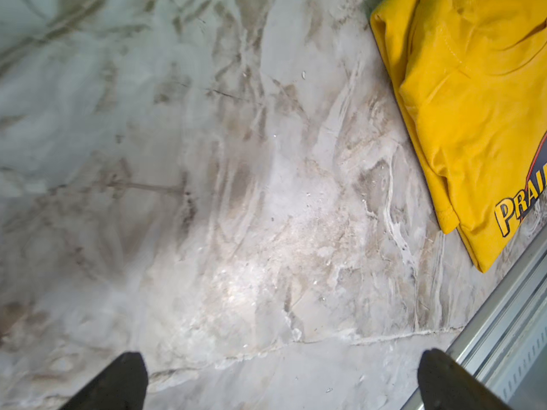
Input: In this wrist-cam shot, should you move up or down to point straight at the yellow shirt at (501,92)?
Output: up
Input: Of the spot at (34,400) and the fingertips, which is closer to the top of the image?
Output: the fingertips
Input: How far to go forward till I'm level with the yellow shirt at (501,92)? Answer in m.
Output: around 0.183 m
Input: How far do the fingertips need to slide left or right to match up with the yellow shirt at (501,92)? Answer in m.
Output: right 0.176 m
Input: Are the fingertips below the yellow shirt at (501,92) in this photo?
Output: yes
